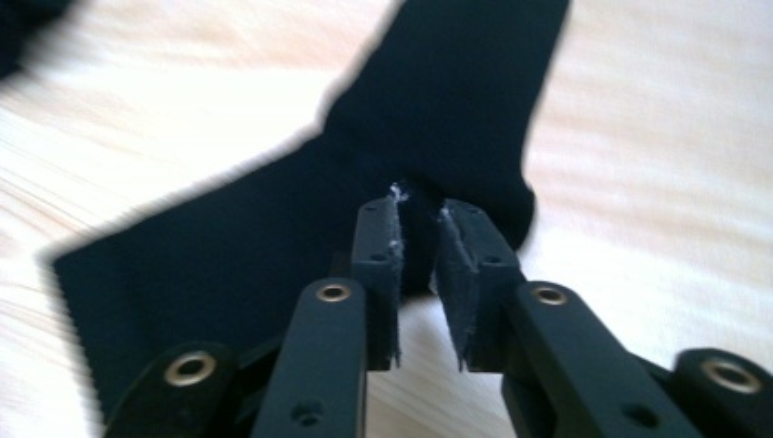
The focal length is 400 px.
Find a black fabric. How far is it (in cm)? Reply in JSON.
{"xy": [197, 278], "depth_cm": 12.5}
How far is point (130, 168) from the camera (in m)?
0.150
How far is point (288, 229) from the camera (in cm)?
13.5
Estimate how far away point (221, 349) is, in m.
0.061
